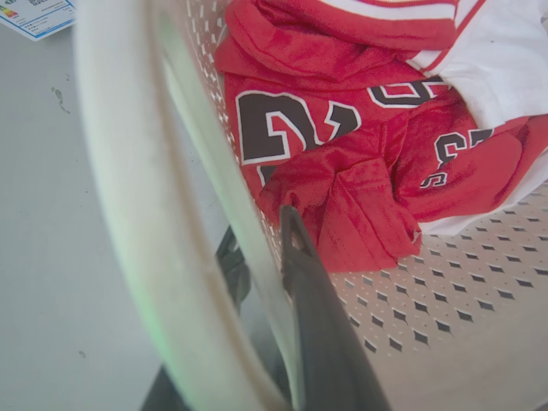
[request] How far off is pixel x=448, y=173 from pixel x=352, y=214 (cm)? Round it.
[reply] 8 cm
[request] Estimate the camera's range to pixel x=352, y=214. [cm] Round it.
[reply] 21 cm
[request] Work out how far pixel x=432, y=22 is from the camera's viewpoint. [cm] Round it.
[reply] 17 cm
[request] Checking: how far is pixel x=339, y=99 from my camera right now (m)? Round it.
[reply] 0.20 m
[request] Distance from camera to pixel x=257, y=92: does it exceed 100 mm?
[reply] yes
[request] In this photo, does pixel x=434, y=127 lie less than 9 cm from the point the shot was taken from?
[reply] no
